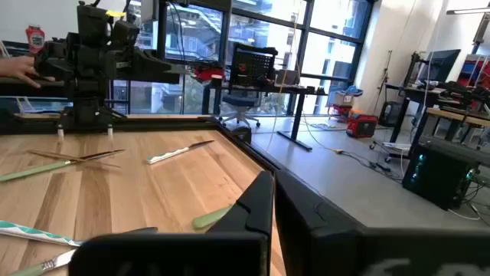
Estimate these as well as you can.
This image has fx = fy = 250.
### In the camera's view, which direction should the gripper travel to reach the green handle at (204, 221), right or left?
left

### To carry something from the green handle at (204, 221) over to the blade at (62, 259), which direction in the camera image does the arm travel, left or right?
left

